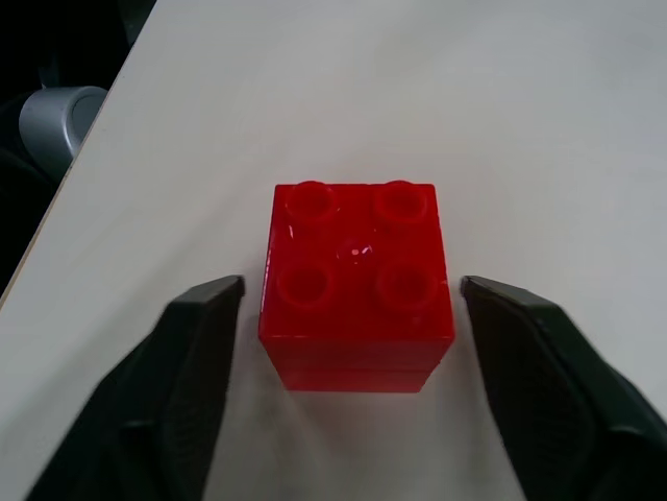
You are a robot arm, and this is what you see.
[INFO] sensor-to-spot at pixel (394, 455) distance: 0.089 m
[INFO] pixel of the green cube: can't see any green cube
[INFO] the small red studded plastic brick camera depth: 0.076 m
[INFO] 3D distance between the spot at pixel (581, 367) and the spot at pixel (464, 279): 0.042 m
